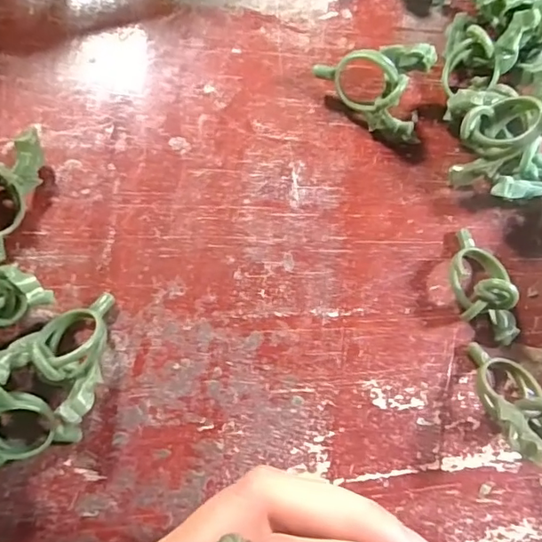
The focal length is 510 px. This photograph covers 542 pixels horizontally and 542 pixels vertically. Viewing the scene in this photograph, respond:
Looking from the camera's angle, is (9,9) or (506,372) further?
(9,9)

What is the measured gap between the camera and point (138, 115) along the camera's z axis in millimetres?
214

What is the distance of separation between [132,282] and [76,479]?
0.243ft

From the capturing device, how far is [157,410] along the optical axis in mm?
192

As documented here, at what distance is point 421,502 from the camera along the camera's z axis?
18.8 centimetres

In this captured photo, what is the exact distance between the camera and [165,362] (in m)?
0.196

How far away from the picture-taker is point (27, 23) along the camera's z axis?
0.719 ft

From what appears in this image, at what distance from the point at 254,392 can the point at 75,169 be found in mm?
112

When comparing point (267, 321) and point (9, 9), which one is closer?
point (267, 321)

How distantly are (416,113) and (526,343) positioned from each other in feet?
0.349

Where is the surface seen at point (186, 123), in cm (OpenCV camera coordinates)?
(-3.4, -6.0, 21.4)

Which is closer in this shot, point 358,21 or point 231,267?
point 231,267

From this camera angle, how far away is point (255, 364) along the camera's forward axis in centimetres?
19.7

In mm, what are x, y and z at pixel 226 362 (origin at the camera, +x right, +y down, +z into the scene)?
(-17, 35, 197)

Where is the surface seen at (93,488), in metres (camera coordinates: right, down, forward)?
(-0.063, 0.078, 0.186)

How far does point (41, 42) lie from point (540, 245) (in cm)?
22.0

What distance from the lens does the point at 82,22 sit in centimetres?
22.0

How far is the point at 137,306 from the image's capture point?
199 mm

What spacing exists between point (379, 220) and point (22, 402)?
147 millimetres

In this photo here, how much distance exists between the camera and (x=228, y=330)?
0.199 meters
